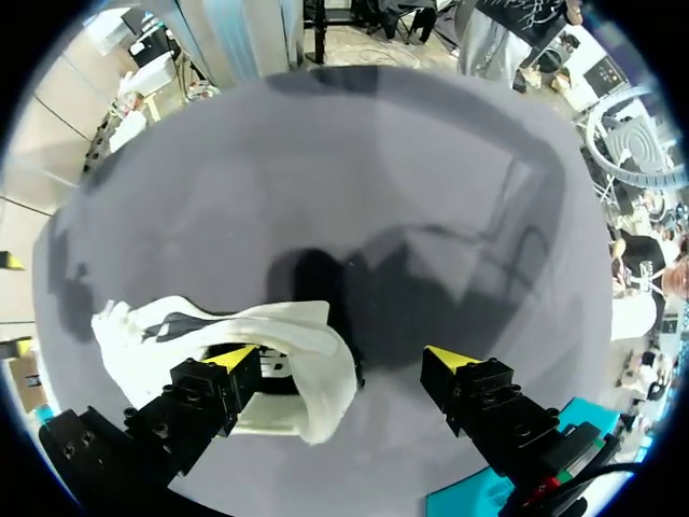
the surface at (x=412, y=438) observed depth (centimeters): 20
measured distance the surface at (x=362, y=184) to the surface at (x=298, y=197) (centimeters): 6
the surface at (x=298, y=197) camera distance (centimeters): 21
estimated depth of the surface at (x=346, y=197) (centimeters): 22
